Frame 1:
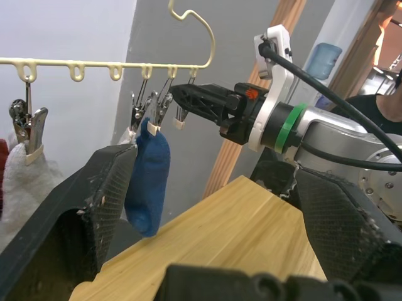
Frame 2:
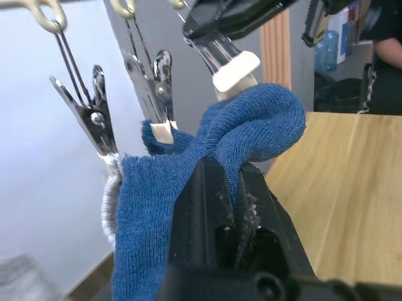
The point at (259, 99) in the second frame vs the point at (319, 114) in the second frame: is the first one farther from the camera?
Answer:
Nope.
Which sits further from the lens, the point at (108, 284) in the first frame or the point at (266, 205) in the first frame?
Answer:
The point at (266, 205) in the first frame.
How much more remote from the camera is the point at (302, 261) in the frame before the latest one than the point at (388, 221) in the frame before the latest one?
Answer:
38.0cm.
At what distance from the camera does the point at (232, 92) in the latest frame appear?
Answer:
12.3cm.
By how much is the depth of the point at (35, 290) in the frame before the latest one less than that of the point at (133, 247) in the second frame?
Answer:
3.3cm.
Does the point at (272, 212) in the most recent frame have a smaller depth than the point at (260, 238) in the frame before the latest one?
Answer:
Yep.
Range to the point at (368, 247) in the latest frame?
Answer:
25.1cm.
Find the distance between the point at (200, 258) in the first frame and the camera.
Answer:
39.2cm.
